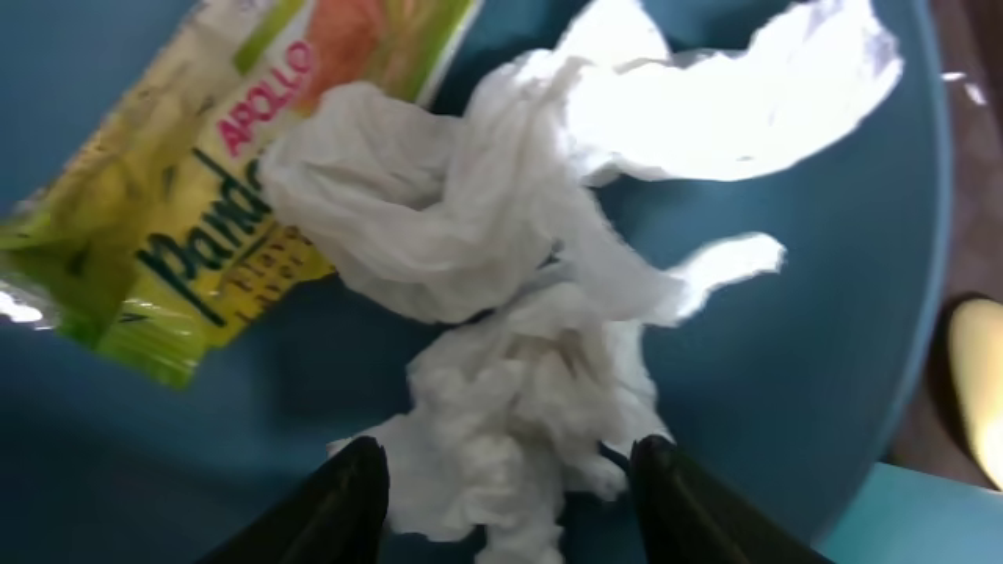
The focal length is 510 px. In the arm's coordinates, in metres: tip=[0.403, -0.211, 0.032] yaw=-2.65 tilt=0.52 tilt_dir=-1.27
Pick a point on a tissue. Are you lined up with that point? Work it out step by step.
Tissue: pixel (517, 315)
Going straight down, the gripper lands at: (498, 456)
Gap right in the picture ≈ 0.004 m
Gap up in the picture ≈ 0.027 m
Picture right, in the arm's axes = (cos(yaw), sin(yaw)) = (cos(-2.65), sin(-2.65)) = (-0.882, -0.472)
Picture up, in the arm's axes = (-sin(yaw), cos(yaw)) = (0.472, -0.882)
Move = gap right × picture right + gap up × picture up = 0.004 × (-0.882, -0.472) + 0.027 × (0.472, -0.882) = (0.009, -0.026) m
Goal = tip + move = (0.403, -0.211) + (0.009, -0.026) = (0.412, -0.237) m
Distance to move = √(0.009² + (-0.026)²) = 0.028 m
Lined up (within 0.02 m)? 0.028 ≥ 0.02, so no
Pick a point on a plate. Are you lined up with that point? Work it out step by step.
Plate: pixel (815, 394)
Going straight down, the gripper lands at: (498, 456)
Gap right in the picture ≈ 0.061 m
Gap up in the picture ≈ 0.013 m
Picture right, in the arm's axes = (cos(yaw), sin(yaw)) = (cos(-2.65), sin(-2.65)) = (-0.882, -0.472)
Picture up, in the arm's axes = (-sin(yaw), cos(yaw)) = (0.472, -0.882)
Move = gap right × picture right + gap up × picture up = 0.061 × (-0.882, -0.472) + 0.013 × (0.472, -0.882) = (-0.048, -0.040) m
Goal = tip + move = (0.403, -0.211) + (-0.048, -0.040) = (0.355, -0.251) m
Distance to move = √((-0.048)² + (-0.040)²) = 0.062 m
Lined up (within 0.02 m)? 0.062 ≥ 0.02, so no
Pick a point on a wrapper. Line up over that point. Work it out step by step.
Wrapper: pixel (206, 206)
Going straight down, the gripper lands at: (498, 456)
Gap right in the picture ≈ -0.063 m
Gap up in the picture ≈ 0.051 m
Picture right, in the arm's axes = (cos(yaw), sin(yaw)) = (cos(-2.65), sin(-2.65)) = (-0.882, -0.472)
Picture up, in the arm's axes = (-sin(yaw), cos(yaw)) = (0.472, -0.882)
Move = gap right × picture right + gap up × picture up = -0.063 × (-0.882, -0.472) + 0.051 × (0.472, -0.882) = (0.080, -0.015) m
Goal = tip + move = (0.403, -0.211) + (0.080, -0.015) = (0.483, -0.226) m
Distance to move = √(0.080² + (-0.015)²) = 0.081 m
Lined up to begin with (within 0.02 m)? 0.081 ≥ 0.02, so no
